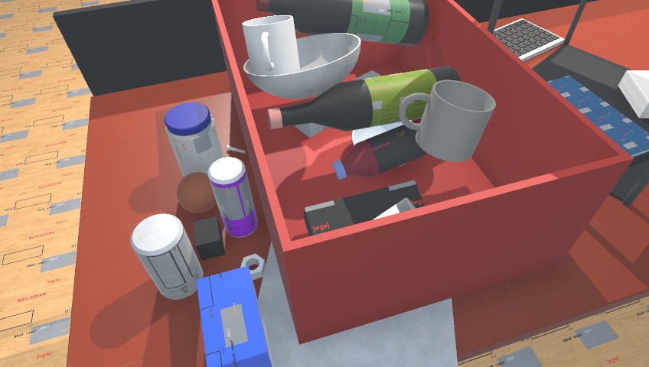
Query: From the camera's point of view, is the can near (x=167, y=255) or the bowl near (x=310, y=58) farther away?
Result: The bowl.
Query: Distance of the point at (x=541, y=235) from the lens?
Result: Around 55.2 centimetres.
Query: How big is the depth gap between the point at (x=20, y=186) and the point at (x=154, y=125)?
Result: Around 114.9 centimetres.
